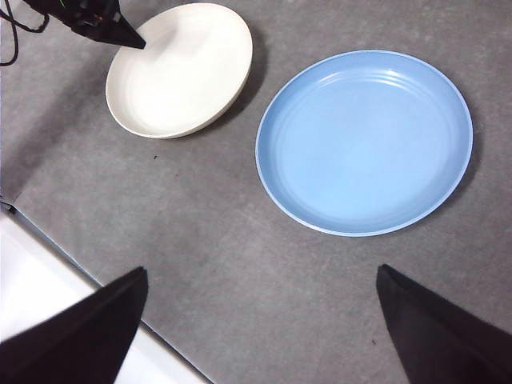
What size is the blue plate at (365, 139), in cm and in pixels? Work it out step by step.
Actual size ≈ 19.8 cm
Edge pixels: (256, 143), (471, 143)
Apparent size = 471 − 256 = 215 px
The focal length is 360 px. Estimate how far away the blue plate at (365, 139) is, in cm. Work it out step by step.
Depth = focal length × actual size / apparent size = 360 × 19.8 / 215 = 33.2 cm
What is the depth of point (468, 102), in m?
0.350
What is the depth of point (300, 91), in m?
0.397
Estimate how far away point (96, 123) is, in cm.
49.6
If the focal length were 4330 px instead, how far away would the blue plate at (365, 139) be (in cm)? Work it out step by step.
Depth = focal length × actual size / apparent size = 4330 × 19.8 / 215 = 398.8 cm
